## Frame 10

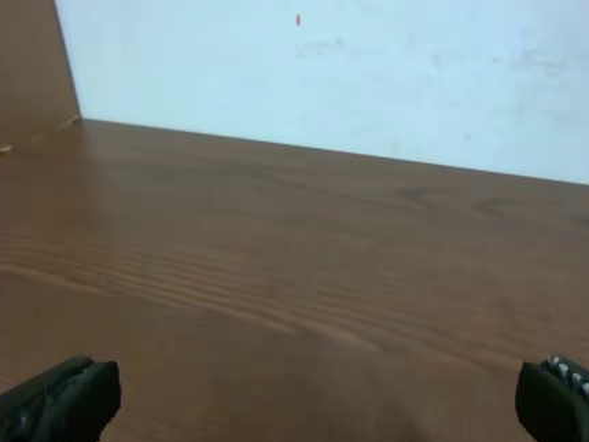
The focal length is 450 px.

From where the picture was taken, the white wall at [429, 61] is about 0.534 m away.
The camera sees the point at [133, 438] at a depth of 0.259 m.
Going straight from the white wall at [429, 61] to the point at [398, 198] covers 0.175 m.
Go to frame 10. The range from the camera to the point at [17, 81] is 0.609 m.
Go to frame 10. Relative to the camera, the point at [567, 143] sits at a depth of 0.535 m.
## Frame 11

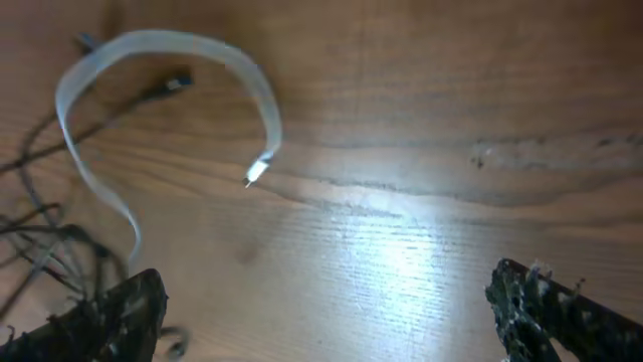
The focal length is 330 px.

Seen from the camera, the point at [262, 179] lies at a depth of 0.244 m.
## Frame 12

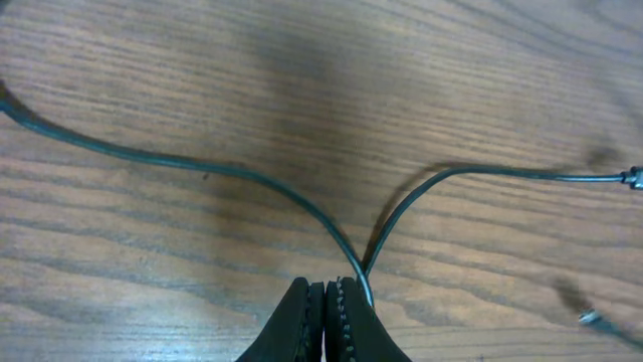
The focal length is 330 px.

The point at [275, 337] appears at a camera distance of 0.062 m.
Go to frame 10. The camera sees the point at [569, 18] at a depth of 0.472 m.
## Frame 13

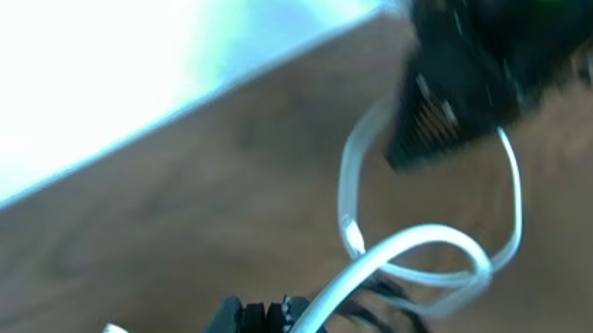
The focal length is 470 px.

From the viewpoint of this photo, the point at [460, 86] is 0.241 m away.
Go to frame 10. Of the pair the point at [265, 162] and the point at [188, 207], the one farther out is the point at [265, 162].
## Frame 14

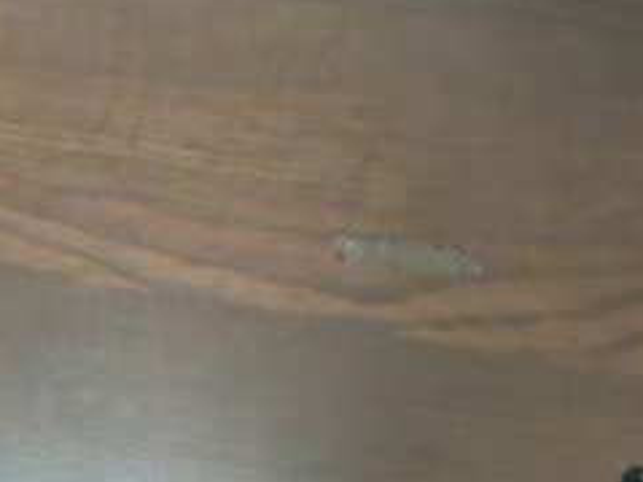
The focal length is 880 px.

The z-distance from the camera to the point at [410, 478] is 0.488 m.
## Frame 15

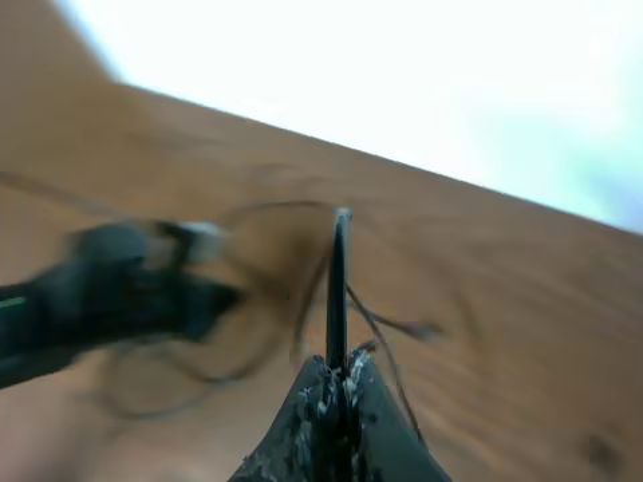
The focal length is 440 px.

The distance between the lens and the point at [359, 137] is 0.718 m.
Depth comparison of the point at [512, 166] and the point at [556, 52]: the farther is the point at [512, 166].
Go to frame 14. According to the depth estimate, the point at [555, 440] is 0.495 m from the camera.
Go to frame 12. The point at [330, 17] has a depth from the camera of 0.203 m.
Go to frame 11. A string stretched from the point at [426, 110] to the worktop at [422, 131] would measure 0.012 m.
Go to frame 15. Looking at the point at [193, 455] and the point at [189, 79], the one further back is the point at [189, 79].
